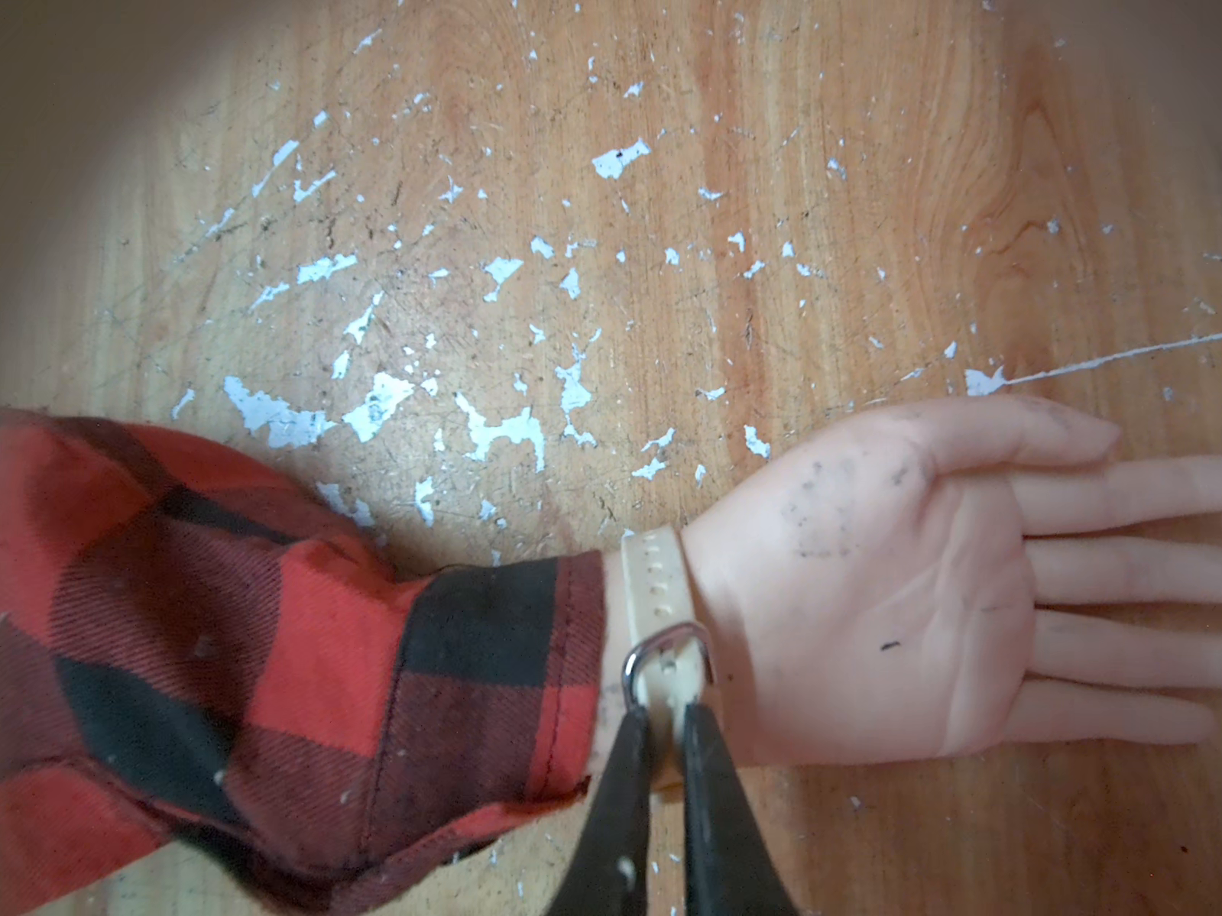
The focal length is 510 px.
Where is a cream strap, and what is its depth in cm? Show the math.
Location: (665, 675)
Edges: (659, 529), (671, 775)
Size in the image = √((671 - 659)² + (775 - 529)²) = 246 px
Real size ≈ 4.8 cm
Depth = focal length · real size / size in the image = 510 · 4.8 / 246 = 10.0 cm
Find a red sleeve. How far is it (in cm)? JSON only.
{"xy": [217, 688], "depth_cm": 9.9}
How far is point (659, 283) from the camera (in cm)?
17.3
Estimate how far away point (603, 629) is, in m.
0.11
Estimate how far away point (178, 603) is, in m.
0.10
